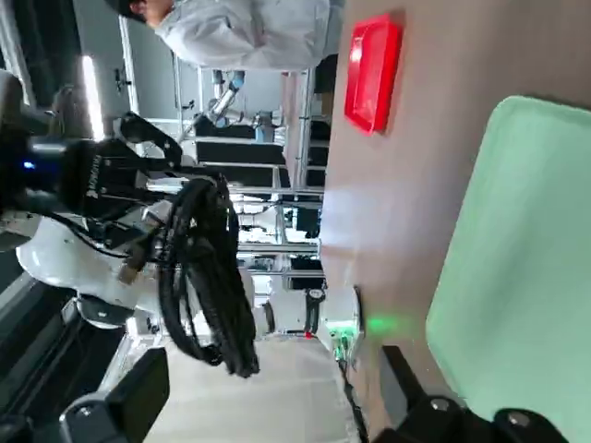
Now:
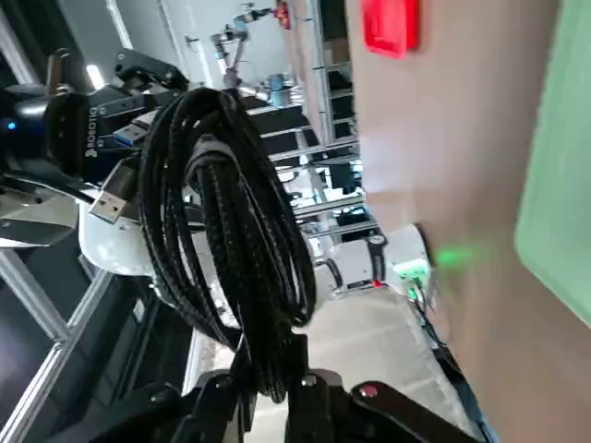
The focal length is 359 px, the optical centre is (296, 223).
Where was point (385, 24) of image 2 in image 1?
[362, 103]
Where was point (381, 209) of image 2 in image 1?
[330, 263]
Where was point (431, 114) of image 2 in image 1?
[384, 192]
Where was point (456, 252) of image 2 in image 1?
[382, 321]
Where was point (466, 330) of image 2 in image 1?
[378, 398]
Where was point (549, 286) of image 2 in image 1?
[445, 372]
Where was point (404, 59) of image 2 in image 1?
[371, 137]
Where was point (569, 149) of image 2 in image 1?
[474, 257]
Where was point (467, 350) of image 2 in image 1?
[376, 417]
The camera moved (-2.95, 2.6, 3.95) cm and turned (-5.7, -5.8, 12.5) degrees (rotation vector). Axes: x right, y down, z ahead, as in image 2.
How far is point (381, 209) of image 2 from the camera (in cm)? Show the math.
In image 1: (330, 263)
Lens distortion: small
Without the rotation = (330, 263) rotated by (5.7, 5.8, -12.5) degrees = (371, 215)
Shift in x = 371 - 381 = -10 px
Pixels from centre = 371 - 296 = 75 px
Depth = (focal length · move right - pixels from centre · move ahead) / shift = (359 · (-2.95) - 75 · 3.95) / (-10) = (-1059.05 - 296.25) / (-10) = -1355.3 / (-10) = 135.5 cm
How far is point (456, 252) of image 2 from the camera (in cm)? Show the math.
In image 1: (382, 321)
Lens distortion: small
Without the rotation = (382, 321) rotated by (5.7, 5.8, -12.5) degrees = (435, 261)
Shift in x = 435 - 456 = -21 px
Pixels from centre = 435 - 296 = 139 px
Depth = (focal length · move right - pixels from centre · move ahead) / shift = (359 · (-2.95) - 139 · 3.95) / (-21) = (-1059.05 - 549.05) / (-21) = -1608.1 / (-21) = 76.6 cm
